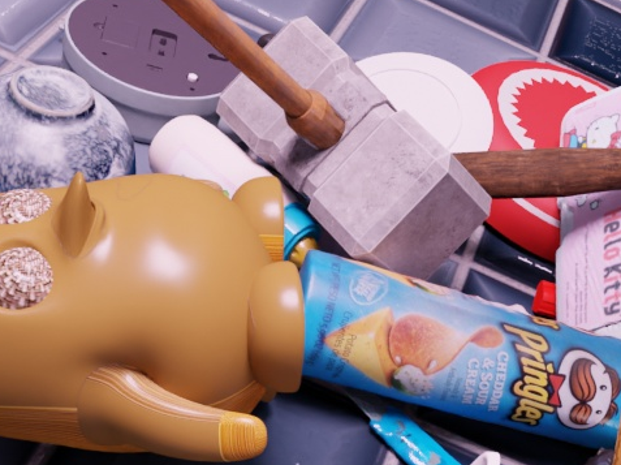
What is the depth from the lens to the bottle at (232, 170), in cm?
75.2
